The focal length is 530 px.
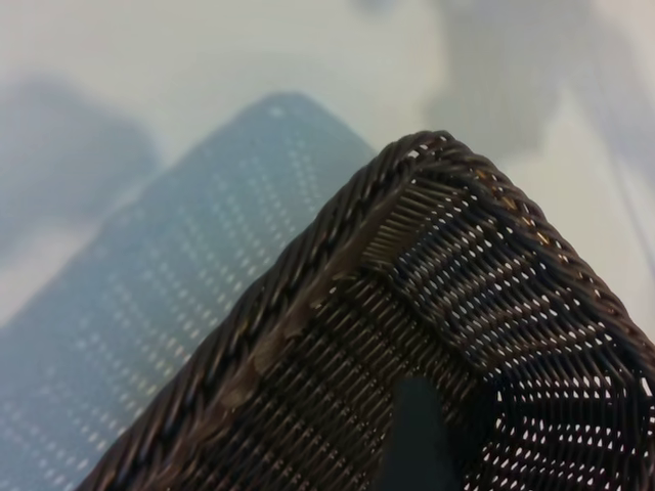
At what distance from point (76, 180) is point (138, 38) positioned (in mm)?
56

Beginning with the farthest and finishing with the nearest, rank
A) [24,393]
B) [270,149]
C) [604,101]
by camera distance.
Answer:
[604,101] > [270,149] > [24,393]

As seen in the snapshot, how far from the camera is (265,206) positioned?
196 millimetres

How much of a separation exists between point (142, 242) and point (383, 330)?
93 millimetres

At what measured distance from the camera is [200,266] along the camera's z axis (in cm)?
18.1

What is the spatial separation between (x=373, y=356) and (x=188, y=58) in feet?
0.43

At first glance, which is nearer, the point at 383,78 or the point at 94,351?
the point at 94,351

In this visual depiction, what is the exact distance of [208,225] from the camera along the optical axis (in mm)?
186

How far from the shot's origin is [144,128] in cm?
18.3

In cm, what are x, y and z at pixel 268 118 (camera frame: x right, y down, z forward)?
(-2.5, -4.4, 20.4)

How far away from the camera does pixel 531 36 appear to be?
279mm

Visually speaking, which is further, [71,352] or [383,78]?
[383,78]

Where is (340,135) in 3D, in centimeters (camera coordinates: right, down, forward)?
(0.3, -3.9, 21.6)

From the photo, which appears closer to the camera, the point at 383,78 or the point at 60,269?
the point at 60,269

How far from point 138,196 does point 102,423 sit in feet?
0.23

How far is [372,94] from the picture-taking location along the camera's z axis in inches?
8.91

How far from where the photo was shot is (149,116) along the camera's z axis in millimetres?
184

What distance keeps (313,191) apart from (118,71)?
0.263 feet

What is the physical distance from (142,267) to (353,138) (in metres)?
0.10

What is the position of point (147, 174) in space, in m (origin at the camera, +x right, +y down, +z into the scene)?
(-0.063, -0.019, 0.180)

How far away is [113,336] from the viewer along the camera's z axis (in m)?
0.17

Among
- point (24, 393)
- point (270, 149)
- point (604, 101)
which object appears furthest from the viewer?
point (604, 101)

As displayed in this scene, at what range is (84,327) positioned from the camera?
0.16 m
